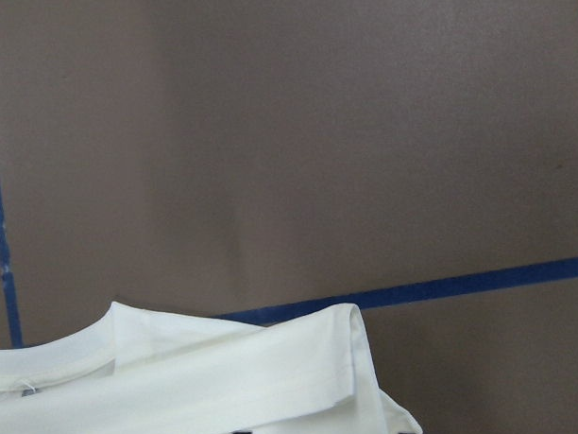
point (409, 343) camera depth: 242 millimetres
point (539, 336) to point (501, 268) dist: 39 millimetres
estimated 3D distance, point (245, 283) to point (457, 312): 123 millimetres
